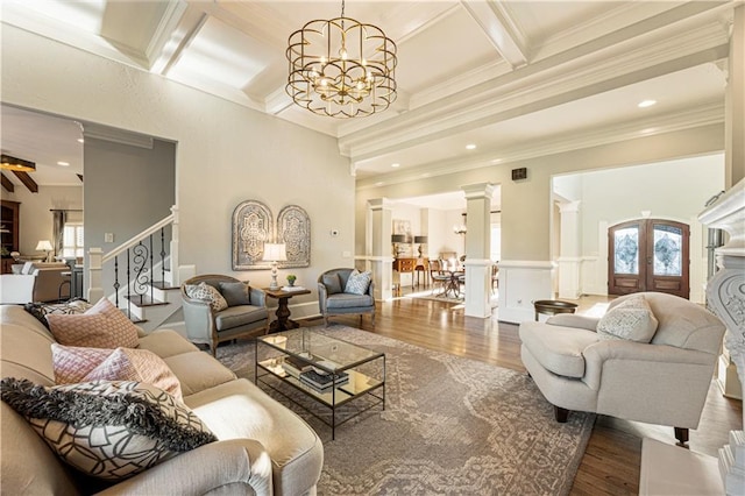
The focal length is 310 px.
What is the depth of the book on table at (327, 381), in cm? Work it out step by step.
Endpoints: (299, 377), (347, 382)
True size ~ 36.7 cm
Size in pixels = sqrt((347 - 299)**2 + (382 - 377)**2) = 48 px
Depth = focal length * true size / size in pixels = 310 * 36.7 / 48 = 237.0 cm
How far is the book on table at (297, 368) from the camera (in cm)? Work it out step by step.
Endpoints: (283, 357), (311, 371)
True size ~ 26.6 cm
Size in pixels = sqrt((311 - 283)**2 + (371 - 357)**2) = 31 px
Depth = focal length * true size / size in pixels = 310 * 26.6 / 31 = 266.0 cm
